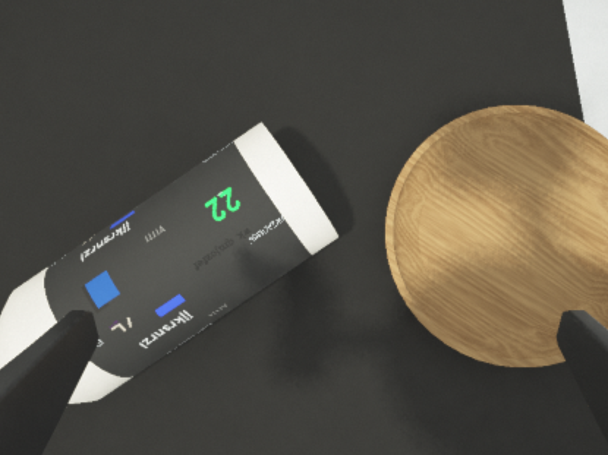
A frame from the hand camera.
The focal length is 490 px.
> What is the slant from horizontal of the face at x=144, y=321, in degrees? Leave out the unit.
34
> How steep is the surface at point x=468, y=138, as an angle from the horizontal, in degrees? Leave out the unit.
34
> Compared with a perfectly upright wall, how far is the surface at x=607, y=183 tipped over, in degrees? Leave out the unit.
57
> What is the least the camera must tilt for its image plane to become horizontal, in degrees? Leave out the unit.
8
